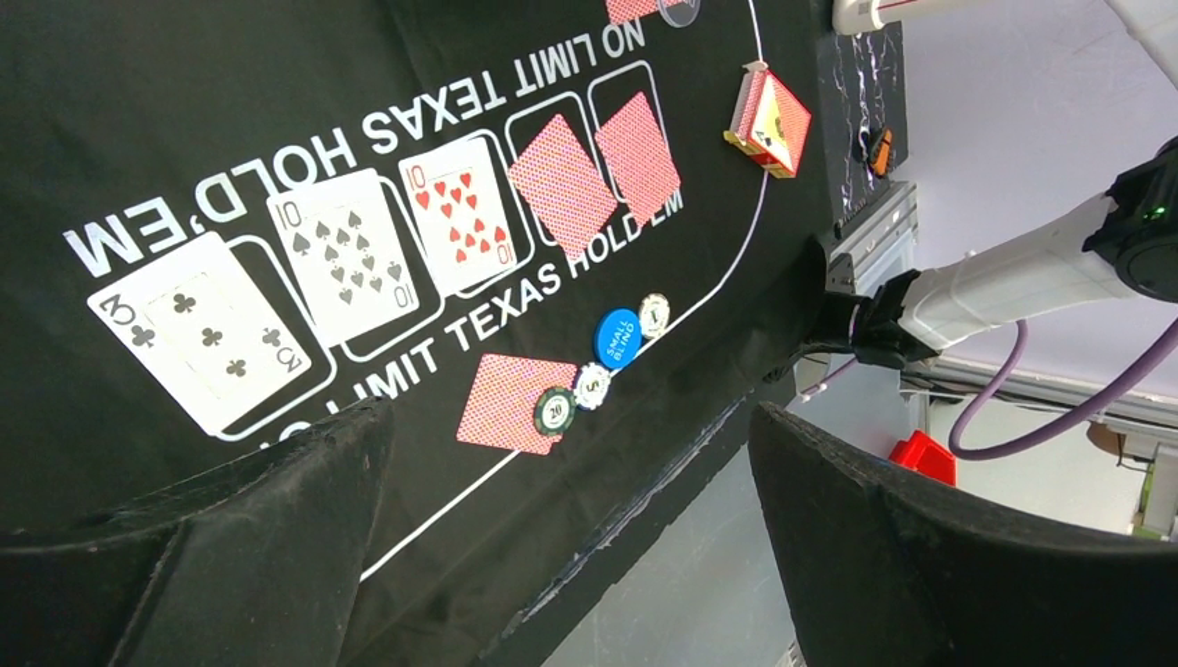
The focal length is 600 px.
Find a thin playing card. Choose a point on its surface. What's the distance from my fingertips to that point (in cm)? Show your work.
Where the fingertips would meet: pixel (568, 411), depth ≈ 14.9 cm
Thin playing card: pixel (553, 174), depth ≈ 42.6 cm
Forward = object depth − fingertip depth = 42.6 − 14.9 = 27.7 cm
Right of the fingertips ≈ -1.5 cm
Down from the fingertips ≈ -13.4 cm
Distance = √(forward² + right² + down²) = √(27.7² + (-1.5)² + (-13.4)²) = 30.8 cm
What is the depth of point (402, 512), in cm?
39.5
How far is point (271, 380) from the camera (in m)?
0.326
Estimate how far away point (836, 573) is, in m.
0.099
